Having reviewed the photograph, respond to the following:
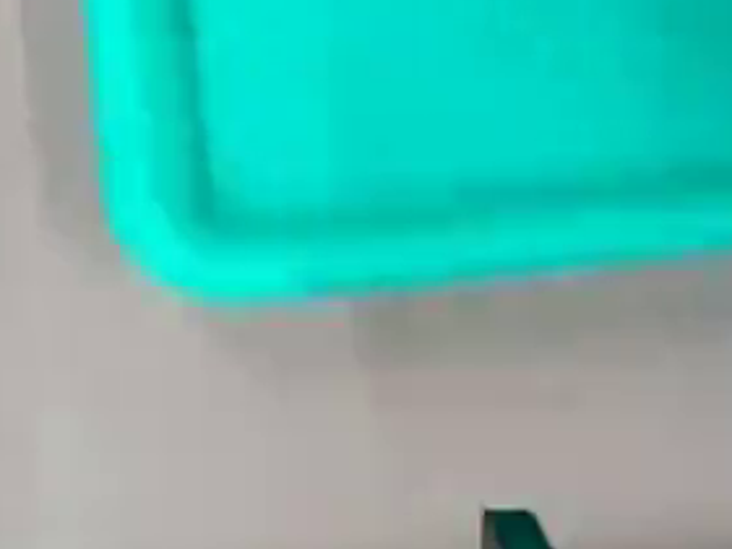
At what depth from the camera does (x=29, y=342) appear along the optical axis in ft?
1.011

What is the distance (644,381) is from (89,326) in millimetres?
170

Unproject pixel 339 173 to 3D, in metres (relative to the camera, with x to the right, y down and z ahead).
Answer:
(-0.009, -0.032, 0.314)

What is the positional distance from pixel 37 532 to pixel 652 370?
7.60 inches

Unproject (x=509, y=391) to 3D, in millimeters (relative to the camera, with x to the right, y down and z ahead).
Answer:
(42, 35, 318)

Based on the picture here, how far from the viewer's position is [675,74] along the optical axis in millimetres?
321

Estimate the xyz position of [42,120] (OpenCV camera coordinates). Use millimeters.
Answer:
(-103, -49, 309)

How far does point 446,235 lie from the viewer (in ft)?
0.936

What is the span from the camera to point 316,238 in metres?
0.296

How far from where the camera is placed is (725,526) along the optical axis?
1.054ft

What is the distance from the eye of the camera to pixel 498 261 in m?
0.285

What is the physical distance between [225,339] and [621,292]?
0.399 feet

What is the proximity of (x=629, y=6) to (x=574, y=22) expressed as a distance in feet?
0.059

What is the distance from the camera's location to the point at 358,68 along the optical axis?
31.5 centimetres

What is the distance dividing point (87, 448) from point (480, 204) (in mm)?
142

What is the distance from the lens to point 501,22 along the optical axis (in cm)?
31.8

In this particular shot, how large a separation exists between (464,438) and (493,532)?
0.596 feet

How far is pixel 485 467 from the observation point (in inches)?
12.48
